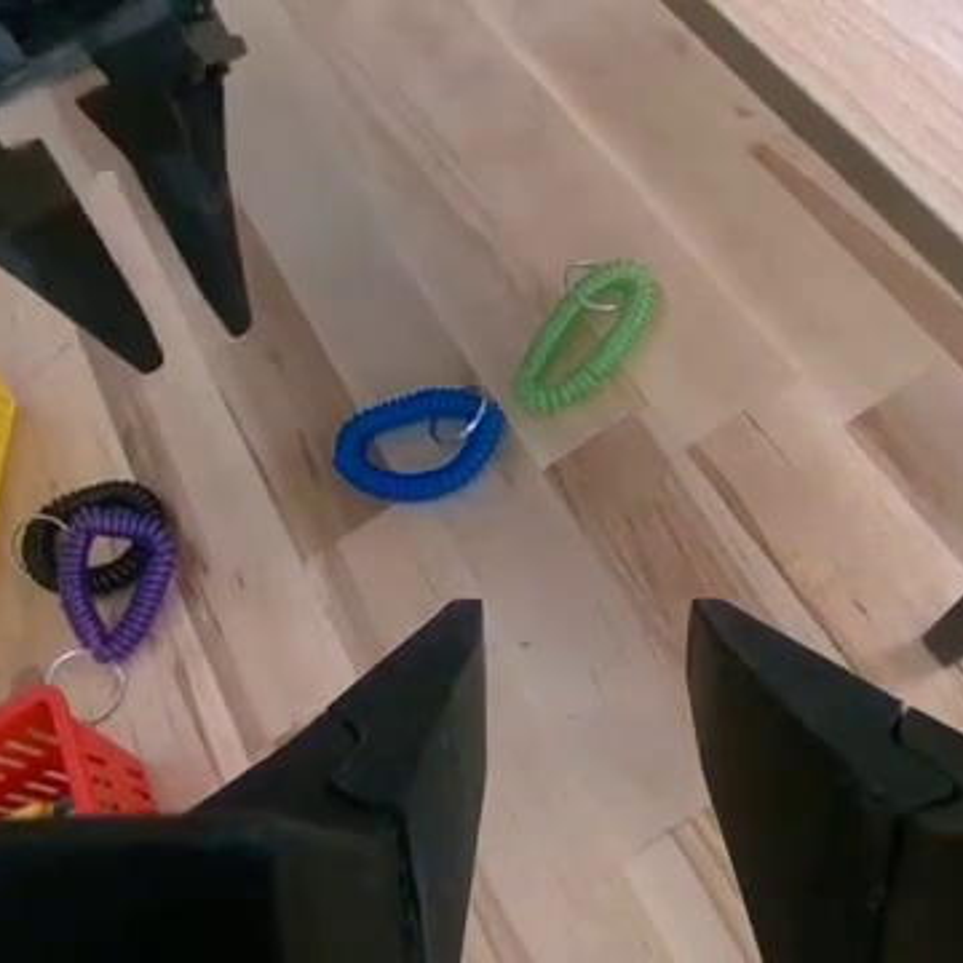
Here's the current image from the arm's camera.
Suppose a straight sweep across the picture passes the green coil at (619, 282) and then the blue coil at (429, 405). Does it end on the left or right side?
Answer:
left
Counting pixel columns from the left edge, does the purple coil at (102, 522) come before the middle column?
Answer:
yes
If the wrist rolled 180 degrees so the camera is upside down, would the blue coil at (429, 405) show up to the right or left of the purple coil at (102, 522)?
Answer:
left
